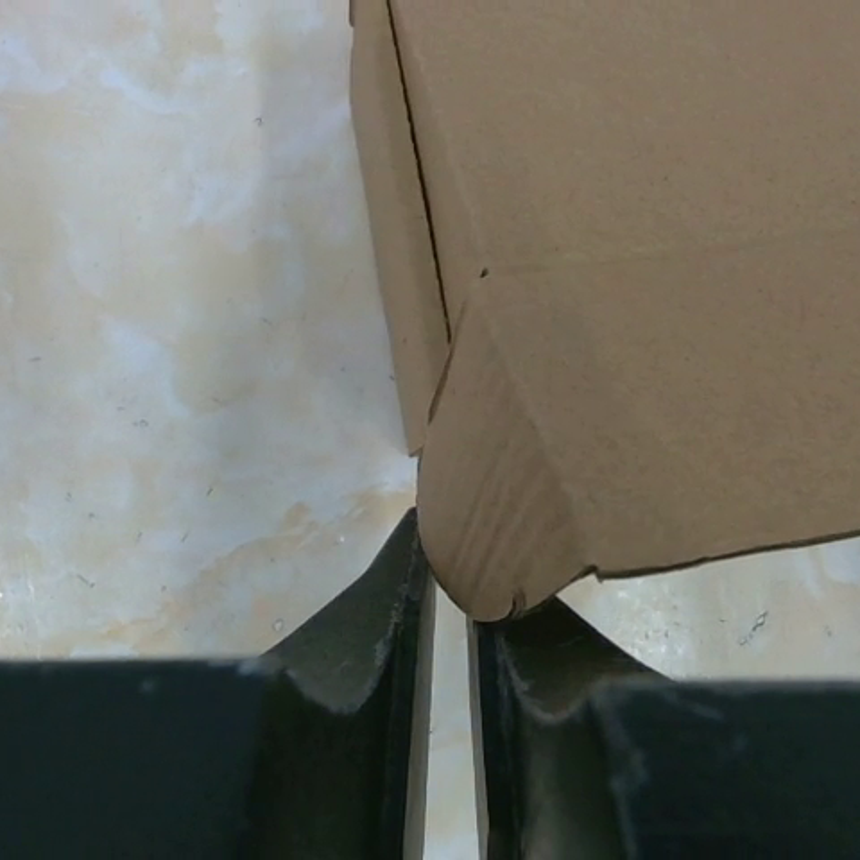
Right now, the box at <787, 233> is 7.8 centimetres from the gripper tips.
